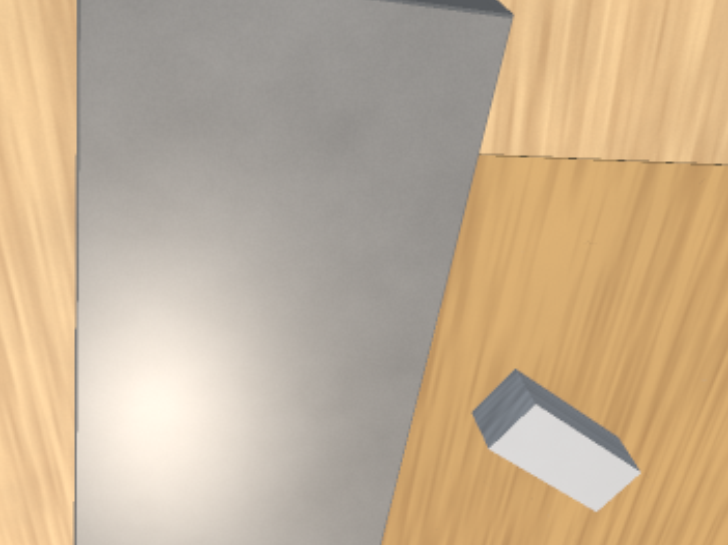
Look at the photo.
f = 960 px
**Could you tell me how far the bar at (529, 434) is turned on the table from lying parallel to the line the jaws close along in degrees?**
42

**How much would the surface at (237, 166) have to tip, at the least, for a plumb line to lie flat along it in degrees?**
90

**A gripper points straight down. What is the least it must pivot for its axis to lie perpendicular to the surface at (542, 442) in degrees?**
0

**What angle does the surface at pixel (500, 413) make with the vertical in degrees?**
0

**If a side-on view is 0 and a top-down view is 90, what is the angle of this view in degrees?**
57

